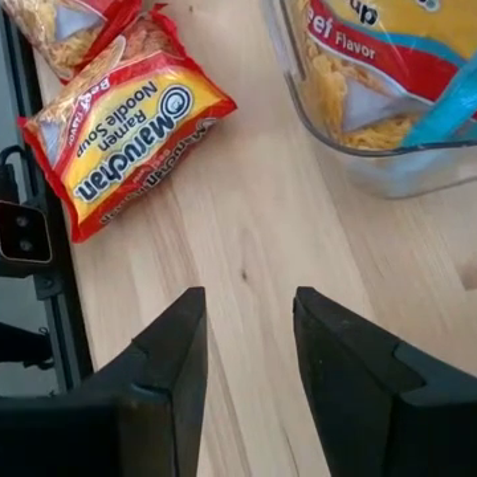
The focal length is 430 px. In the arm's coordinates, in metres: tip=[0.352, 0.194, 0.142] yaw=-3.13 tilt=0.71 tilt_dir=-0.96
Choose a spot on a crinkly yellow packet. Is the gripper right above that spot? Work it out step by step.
Crinkly yellow packet: pixel (138, 107)
Spot straight below the gripper: (347, 321)
Gap right in the picture ≈ -0.113 m
Gap up in the picture ≈ 0.132 m
Picture right, in the arm's axes = (cos(yaw), sin(yaw)) = (cos(-3.13), sin(-3.13)) = (-1.000, -0.012)
Picture up, in the arm's axes = (-sin(yaw), cos(yaw)) = (0.012, -1.000)
Move = gap right × picture right + gap up × picture up = -0.113 × (-1.000, -0.012) + 0.132 × (0.012, -1.000) = (0.115, -0.131) m
Target = tip + move = (0.352, 0.194) + (0.115, -0.131) = (0.467, 0.063) m
Distance to move = √(0.115² + (-0.131)²) = 0.174 m
Lined up (within 0.02 m)? 0.174 ≥ 0.02, so no
